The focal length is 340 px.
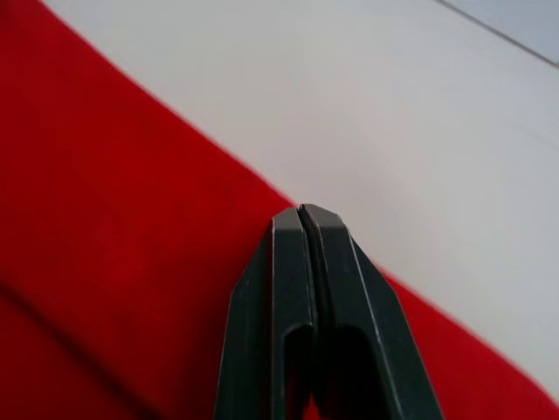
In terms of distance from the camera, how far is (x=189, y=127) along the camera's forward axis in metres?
0.111

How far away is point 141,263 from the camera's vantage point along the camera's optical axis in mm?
84

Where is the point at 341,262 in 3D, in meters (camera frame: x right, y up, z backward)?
(0.012, -0.010, -0.064)

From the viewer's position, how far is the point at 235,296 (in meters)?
0.062

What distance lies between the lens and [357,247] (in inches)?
2.74

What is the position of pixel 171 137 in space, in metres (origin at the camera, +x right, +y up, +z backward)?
(-0.034, 0.022, -0.108)

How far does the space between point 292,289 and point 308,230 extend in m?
0.018

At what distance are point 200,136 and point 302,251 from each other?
61 millimetres

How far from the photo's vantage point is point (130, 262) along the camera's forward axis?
8.3 centimetres

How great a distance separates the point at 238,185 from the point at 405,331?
62 mm

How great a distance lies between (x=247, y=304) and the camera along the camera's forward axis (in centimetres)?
6.0

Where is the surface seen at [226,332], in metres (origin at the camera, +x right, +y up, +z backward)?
(-0.009, -0.021, -0.057)

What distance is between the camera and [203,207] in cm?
9.6

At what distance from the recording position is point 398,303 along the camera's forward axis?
0.197 ft

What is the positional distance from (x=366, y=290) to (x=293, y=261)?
0.046ft

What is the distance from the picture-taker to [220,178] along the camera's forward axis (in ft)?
0.336

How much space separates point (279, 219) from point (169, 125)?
0.056 m
